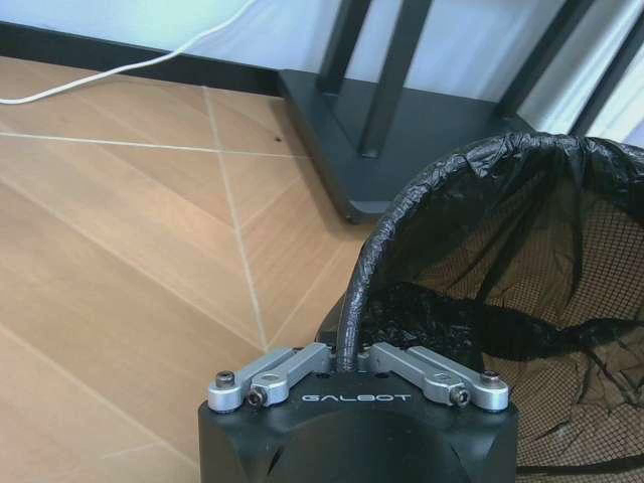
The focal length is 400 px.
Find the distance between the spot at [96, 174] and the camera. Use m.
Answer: Approx. 0.589 meters
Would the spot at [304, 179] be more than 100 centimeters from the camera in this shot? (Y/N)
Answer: N
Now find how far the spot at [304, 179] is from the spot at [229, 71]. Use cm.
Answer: Approx. 31.3 centimeters
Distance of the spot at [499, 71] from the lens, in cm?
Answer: Approx. 106.6 centimeters
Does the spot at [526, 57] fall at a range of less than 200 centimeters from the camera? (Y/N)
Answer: Y
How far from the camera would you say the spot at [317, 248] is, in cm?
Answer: Approx. 62.9 centimeters
